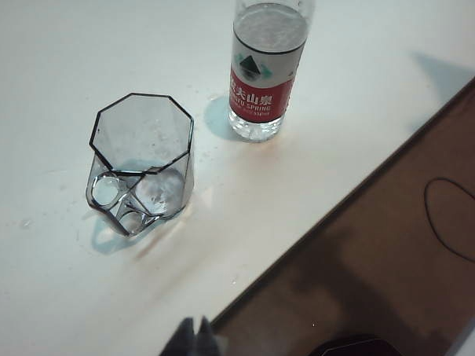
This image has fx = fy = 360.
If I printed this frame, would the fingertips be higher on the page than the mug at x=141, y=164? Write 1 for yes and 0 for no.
0.
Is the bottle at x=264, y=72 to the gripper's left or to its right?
Right.
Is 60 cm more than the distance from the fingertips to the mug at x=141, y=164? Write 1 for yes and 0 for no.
1
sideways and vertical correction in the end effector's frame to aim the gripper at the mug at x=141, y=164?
Left: 0.088 m, down: 0.082 m.
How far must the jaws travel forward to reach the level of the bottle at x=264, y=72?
0.267 m.
